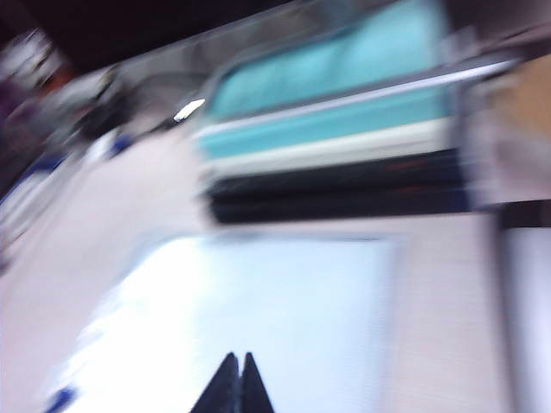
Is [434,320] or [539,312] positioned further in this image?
[434,320]

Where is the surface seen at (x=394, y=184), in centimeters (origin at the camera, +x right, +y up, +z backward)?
(10.9, 2.0, -36.0)

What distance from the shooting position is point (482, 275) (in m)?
0.307

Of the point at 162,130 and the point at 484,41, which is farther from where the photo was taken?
the point at 162,130

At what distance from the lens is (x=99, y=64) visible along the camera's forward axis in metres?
0.446

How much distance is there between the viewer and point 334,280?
0.357 metres

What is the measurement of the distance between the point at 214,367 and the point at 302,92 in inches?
10.92

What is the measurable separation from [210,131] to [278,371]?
24.7 cm

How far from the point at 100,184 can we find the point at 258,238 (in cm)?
35.6

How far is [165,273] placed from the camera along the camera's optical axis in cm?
45.3

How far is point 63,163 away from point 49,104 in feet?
0.461

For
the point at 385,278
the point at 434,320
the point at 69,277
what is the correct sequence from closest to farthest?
the point at 434,320, the point at 385,278, the point at 69,277

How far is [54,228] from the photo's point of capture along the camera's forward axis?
24.50 inches

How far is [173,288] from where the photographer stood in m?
0.434

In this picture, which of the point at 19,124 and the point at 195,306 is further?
the point at 19,124

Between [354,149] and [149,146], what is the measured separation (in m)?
0.419

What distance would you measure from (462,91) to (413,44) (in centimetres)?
8.0

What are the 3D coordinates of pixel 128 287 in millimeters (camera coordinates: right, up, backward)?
(-172, -95, -465)

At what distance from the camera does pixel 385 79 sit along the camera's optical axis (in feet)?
1.164

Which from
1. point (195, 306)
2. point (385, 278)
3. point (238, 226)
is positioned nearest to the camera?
point (385, 278)

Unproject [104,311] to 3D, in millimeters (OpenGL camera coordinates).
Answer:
(-197, -121, -457)

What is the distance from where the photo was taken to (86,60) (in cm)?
44.5

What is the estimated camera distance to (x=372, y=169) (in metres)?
0.365
